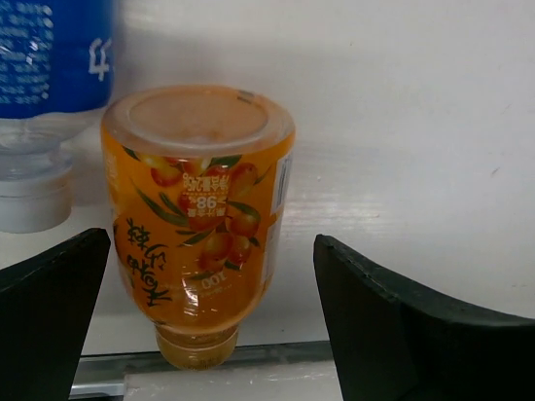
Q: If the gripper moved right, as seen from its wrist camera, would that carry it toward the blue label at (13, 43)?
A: no
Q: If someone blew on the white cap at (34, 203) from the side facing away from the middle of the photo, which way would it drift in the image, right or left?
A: right
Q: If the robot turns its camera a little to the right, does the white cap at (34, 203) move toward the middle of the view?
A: no
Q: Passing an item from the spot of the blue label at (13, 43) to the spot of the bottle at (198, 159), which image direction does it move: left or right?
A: right
